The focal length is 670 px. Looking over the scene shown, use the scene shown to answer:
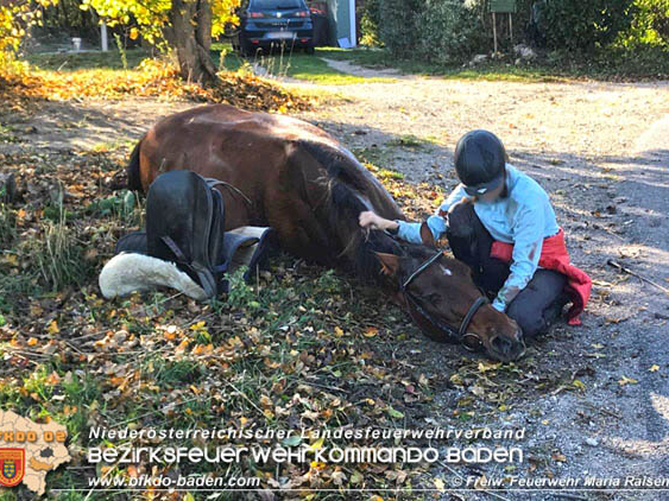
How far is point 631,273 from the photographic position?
14.9ft

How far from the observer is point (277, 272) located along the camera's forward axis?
454cm

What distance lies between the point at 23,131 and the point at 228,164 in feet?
12.1

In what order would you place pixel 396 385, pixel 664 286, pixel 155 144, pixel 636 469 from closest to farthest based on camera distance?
pixel 636 469 → pixel 396 385 → pixel 664 286 → pixel 155 144

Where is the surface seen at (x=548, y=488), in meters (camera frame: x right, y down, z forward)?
(0.87, 0.97, 2.70)

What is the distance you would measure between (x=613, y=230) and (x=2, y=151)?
18.7ft

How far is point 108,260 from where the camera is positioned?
14.6ft

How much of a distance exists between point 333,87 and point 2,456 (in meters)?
10.6

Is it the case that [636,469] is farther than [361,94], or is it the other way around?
[361,94]

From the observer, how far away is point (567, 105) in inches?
418

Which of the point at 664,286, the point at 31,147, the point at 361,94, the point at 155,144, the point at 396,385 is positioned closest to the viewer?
the point at 396,385

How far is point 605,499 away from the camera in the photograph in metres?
2.61

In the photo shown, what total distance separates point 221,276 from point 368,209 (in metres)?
1.02

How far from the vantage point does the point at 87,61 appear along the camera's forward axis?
14530 millimetres

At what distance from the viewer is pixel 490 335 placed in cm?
339

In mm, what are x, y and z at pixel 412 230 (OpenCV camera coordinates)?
(455, -114, 3872)

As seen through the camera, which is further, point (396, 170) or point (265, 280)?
point (396, 170)

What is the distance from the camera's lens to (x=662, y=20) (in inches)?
582

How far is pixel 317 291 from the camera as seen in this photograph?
424 centimetres

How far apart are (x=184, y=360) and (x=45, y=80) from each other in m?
8.56

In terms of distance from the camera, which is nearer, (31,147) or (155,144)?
(155,144)

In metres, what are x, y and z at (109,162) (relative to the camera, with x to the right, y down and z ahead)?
(-2.15, -0.85, 6.45)

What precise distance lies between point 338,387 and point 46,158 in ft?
14.6
